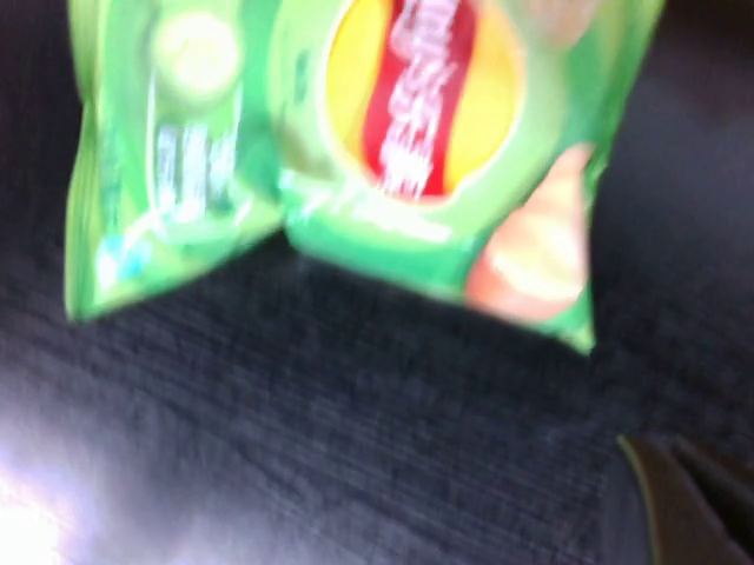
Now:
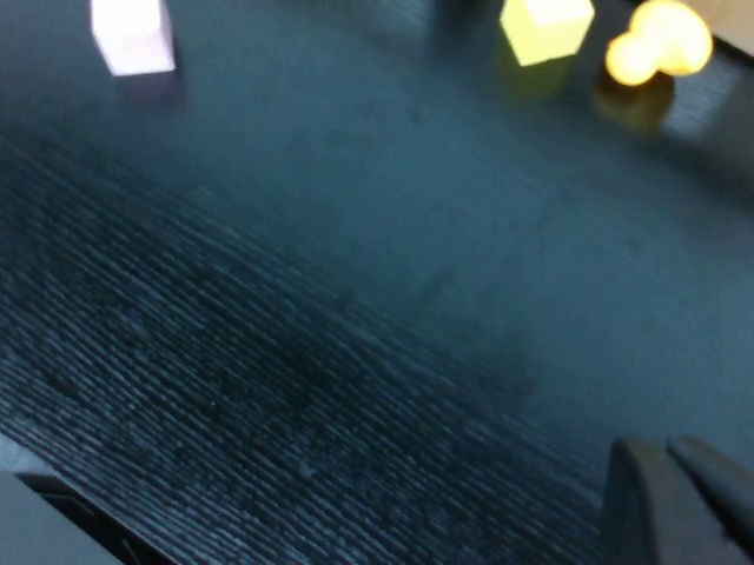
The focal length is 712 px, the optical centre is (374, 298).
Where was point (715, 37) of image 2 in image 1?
out of view
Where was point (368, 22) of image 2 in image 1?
out of view
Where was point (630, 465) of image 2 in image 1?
on the gripper
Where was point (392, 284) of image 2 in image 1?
[264, 352]
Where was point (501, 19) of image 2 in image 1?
out of view
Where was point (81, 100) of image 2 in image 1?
out of view
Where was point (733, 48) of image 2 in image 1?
out of view
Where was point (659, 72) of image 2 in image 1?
out of view
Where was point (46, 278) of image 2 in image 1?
out of view
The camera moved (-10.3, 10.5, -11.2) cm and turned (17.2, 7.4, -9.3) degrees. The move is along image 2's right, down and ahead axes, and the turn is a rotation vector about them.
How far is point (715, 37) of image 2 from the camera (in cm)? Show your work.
Same point in image 1: out of view, so can't triangulate
Depth by eye ≈ 44.6 cm
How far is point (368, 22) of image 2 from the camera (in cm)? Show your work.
Same point in image 1: out of view, so can't triangulate
Depth by eye ≈ 43.1 cm
